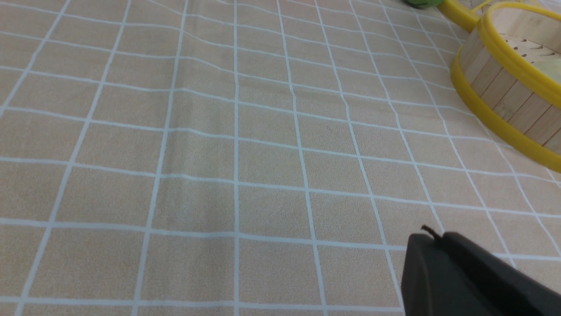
* **farther from camera (the surface at (406, 217) vs the surface at (414, 293)):** The surface at (406, 217)
* **the surface at (542, 266)–the surface at (414, 293) distance:** 9.6 inches
* **the surface at (261, 159) depth:** 10.8 inches
* **camera range to the surface at (300, 21):** 17.0 inches
* **camera-nearest of the surface at (174, 48) and the surface at (427, 80):** The surface at (174, 48)
* **range the surface at (174, 48) to the surface at (261, 159):** 5.2 inches
* **the surface at (542, 266) depth estimate:** 11.4 inches
